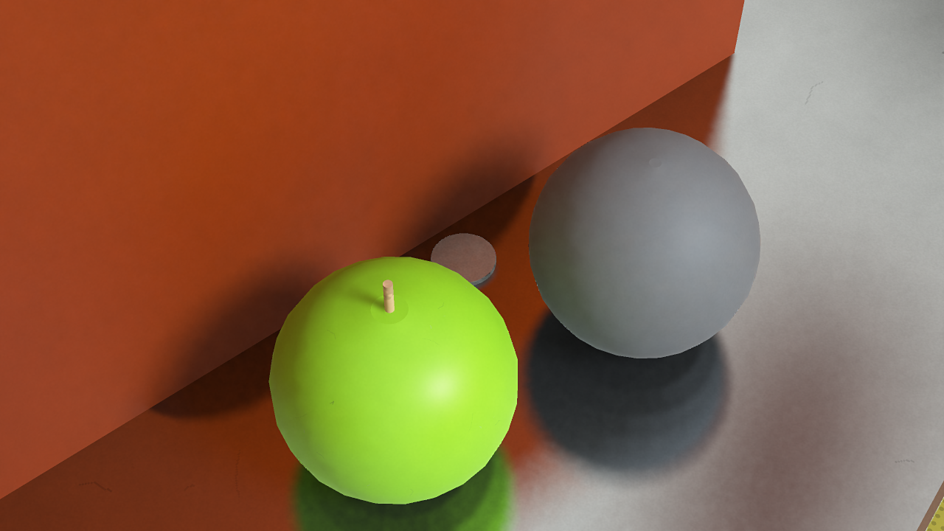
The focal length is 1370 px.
**what is distance of point (635, 265) to the camera
Tell me briefly.**
Roughly 367 millimeters.

**Roughly how far is the ball at (644, 243) from the coin at (466, 257) in the actual scene? Tell me briefly.**
Just about 86 millimeters.

**what is distance between point (635, 265) and point (752, 470)
Tell me briefly.**
71 millimeters or so.

**If I'm looking through this camera, how far away is the coin at (466, 257)? Tell me briefly.**
Depth: 436 millimeters.

**camera to the ball at (644, 243) distance pls
Tell me briefly.**
366 millimeters from the camera.

